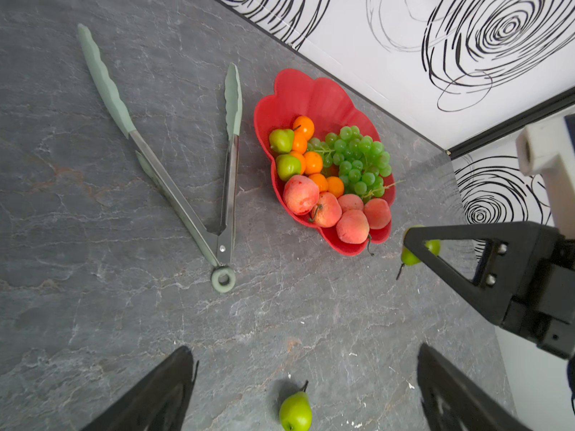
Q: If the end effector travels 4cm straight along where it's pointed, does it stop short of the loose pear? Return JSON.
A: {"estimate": true}
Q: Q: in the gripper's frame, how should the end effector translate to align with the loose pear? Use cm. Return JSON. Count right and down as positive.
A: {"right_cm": -0.9, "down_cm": 16.9}
